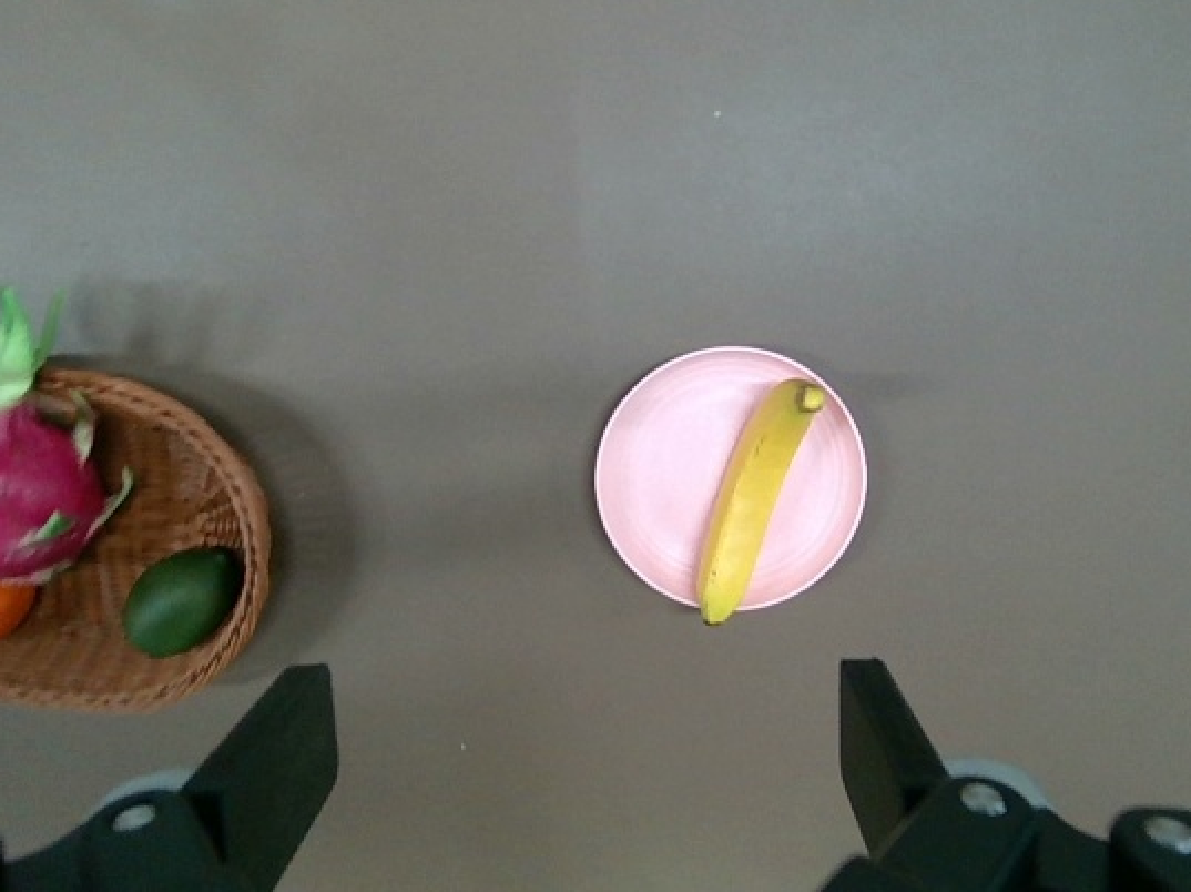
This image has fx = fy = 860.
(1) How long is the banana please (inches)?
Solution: 7.2
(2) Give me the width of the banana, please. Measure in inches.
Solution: 1.7
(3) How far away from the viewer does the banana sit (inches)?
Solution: 23.9
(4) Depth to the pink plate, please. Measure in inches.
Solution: 25.3
